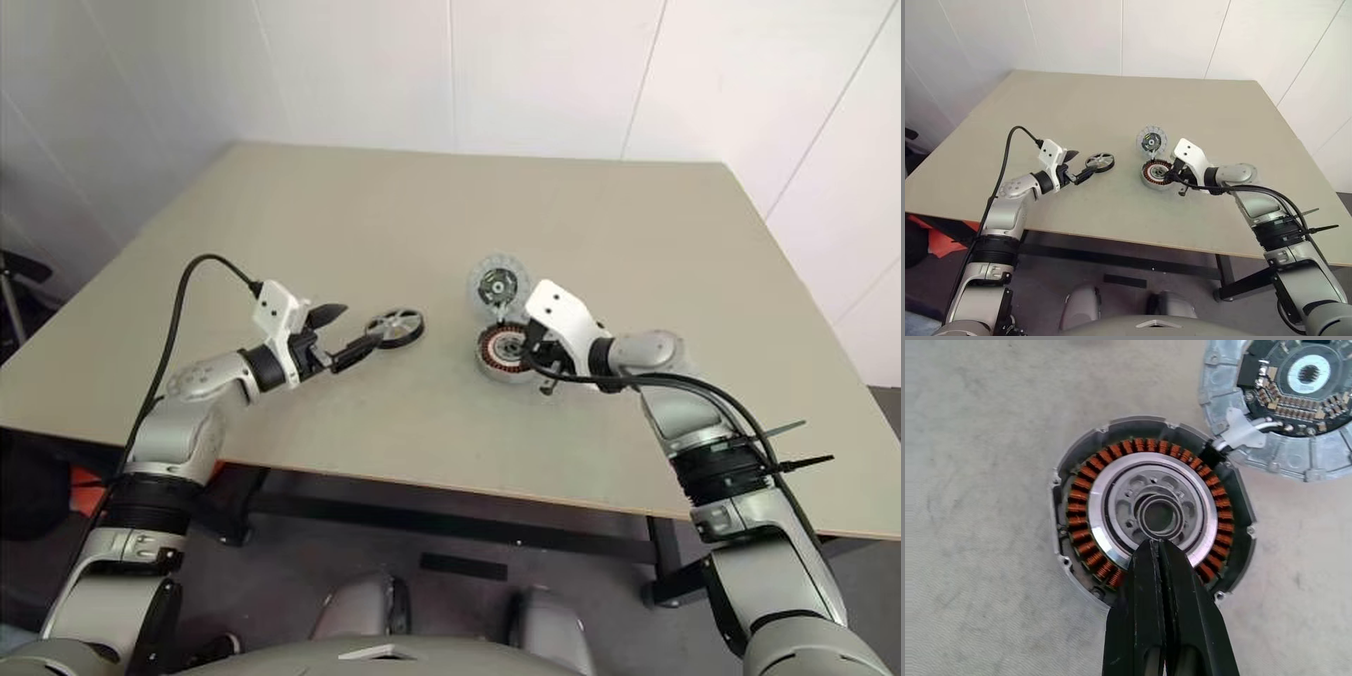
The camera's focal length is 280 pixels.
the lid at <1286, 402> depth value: 0.125 m
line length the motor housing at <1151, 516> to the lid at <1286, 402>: 0.081 m
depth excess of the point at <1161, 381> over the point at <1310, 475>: 0.067 m
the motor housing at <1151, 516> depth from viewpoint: 0.124 m
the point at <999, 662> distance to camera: 0.111 m
